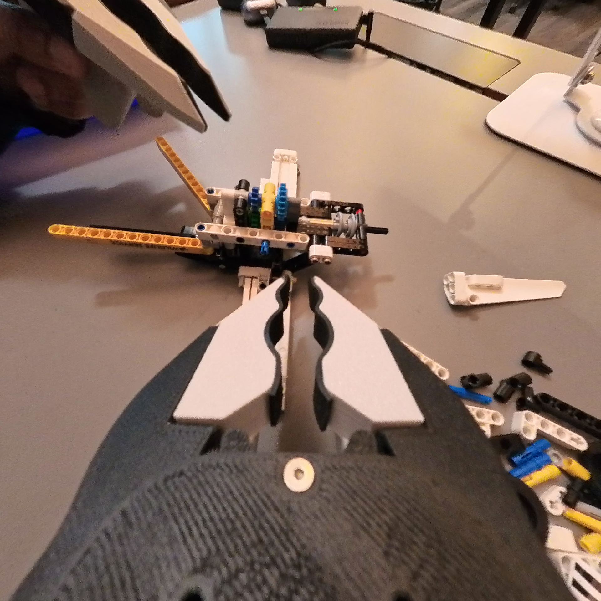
<question>How far from the camera would you say the black box at 312,26 is? Round it. Answer in a sentence.</question>
<answer>It's 34cm away.</answer>
<question>How far from the camera would you say the white tapered panel at 500,288 is? Round it. Answer in a sentence.</question>
<answer>It's 18cm away.</answer>
<question>How far from the camera would you say the spot at pixel 106,217 is? Round it. Answer in a sentence.</question>
<answer>It's 23cm away.</answer>
<question>How far from the camera would you say the model at 276,221 is? Round it. Answer in a sentence.</question>
<answer>It's 16cm away.</answer>
